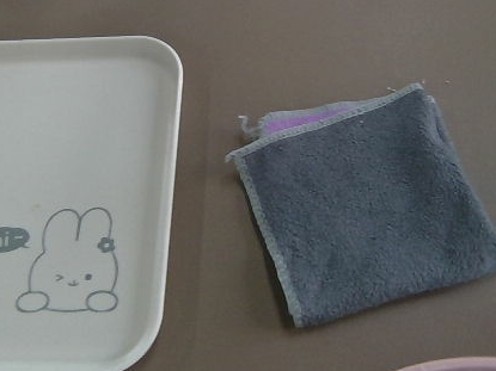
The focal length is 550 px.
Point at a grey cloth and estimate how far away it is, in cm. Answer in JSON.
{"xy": [367, 210], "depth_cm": 32.1}
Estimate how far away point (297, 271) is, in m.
0.306
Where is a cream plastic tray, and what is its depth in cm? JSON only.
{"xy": [22, 156], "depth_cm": 36.3}
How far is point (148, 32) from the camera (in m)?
0.399
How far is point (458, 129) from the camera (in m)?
0.348
